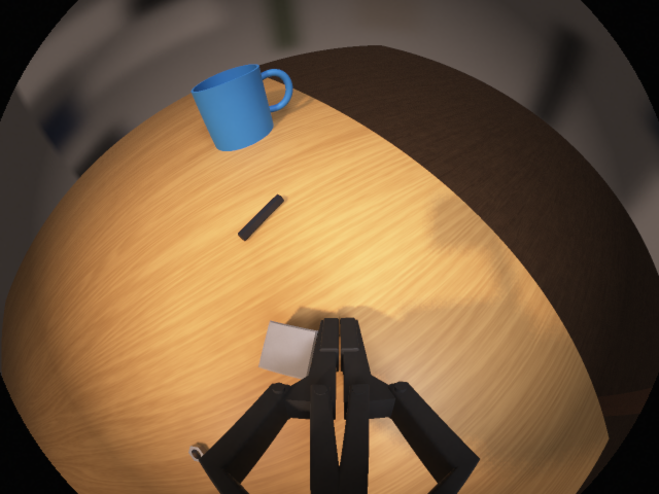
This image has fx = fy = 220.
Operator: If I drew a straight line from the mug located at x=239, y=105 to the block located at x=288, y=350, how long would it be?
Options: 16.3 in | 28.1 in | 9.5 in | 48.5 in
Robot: 9.5 in
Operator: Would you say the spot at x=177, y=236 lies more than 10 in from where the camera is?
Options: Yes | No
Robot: No
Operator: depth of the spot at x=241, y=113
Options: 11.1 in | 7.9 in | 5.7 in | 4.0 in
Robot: 7.9 in
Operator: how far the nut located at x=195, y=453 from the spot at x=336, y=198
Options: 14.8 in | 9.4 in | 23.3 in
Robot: 9.4 in
